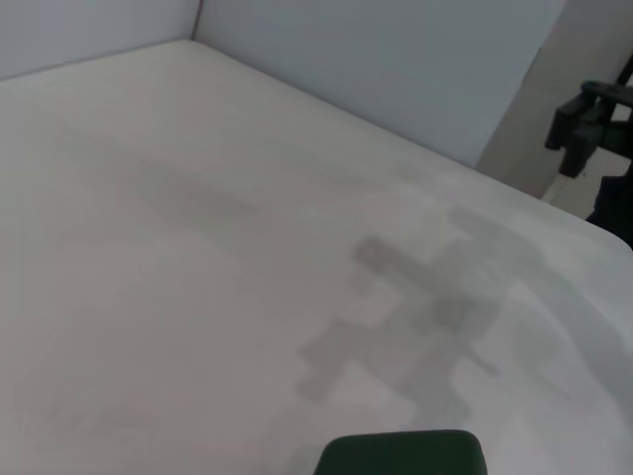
Guess how far the spot at (117, 160) is from the lens.
44.1 cm.
How far from the camera would you say the spot at (476, 352) is?
40.1 cm.
Which is farther from the spot the photo was taken from, the spot at (613, 326) or the spot at (530, 421)?
The spot at (613, 326).
Measure the spot at (530, 421) to the spot at (117, 160), straight line.
32.8 cm.
Determine whether the spot at (95, 220) is positioned at a distance of less than 90 cm from the camera. Return a boolean.
True
What's the camera's distance to the spot at (35, 151)?
41.1 cm.
How far off is the spot at (85, 163) from whoever took this picture?
42.2 cm.
